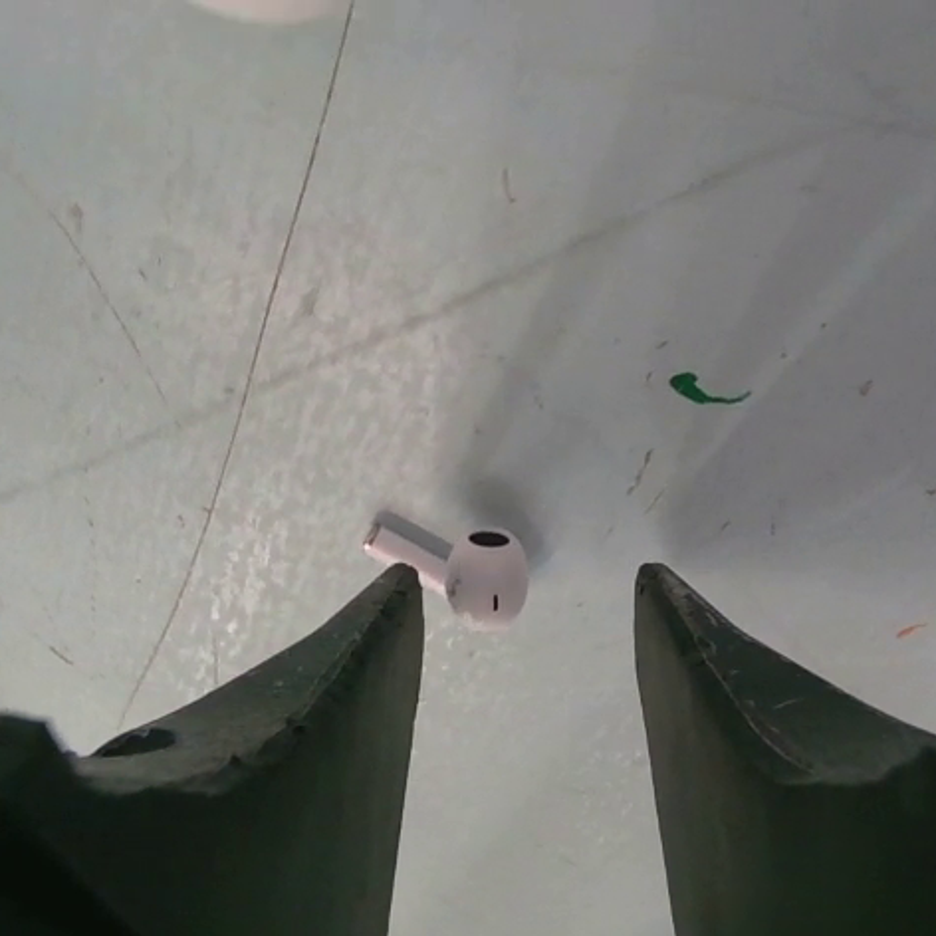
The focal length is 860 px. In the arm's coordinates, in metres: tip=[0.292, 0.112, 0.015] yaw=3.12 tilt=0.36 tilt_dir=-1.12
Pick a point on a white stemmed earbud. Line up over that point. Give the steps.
White stemmed earbud: at (474, 564)
Going straight down, the gripper lands at: (528, 563)
Offset right in the picture ≈ -0.009 m
Offset up in the picture ≈ 0.001 m
Picture right, in the arm's axes = (cos(yaw), sin(yaw)) = (cos(3.12), sin(3.12)) = (-1.000, 0.022)
Picture up, in the arm's axes = (-sin(yaw), cos(yaw)) = (-0.022, -1.000)
Move = offset right × picture right + offset up × picture up = -0.009 × (-1.000, 0.022) + 0.001 × (-0.022, -1.000) = (0.009, -0.001) m
New position = tip + move = (0.292, 0.112) + (0.009, -0.001) = (0.301, 0.111) m
Length of the move = √(0.009² + (-0.001)²) = 0.009 m
Lined up already (within 0.02 m)? 0.009 < 0.02, so yes
